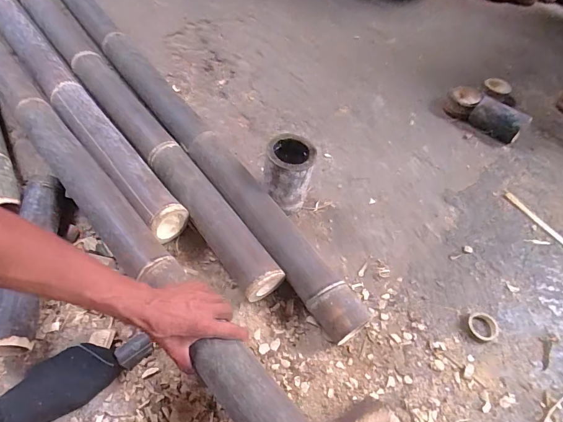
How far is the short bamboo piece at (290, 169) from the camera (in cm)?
73.2
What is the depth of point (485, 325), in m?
0.640
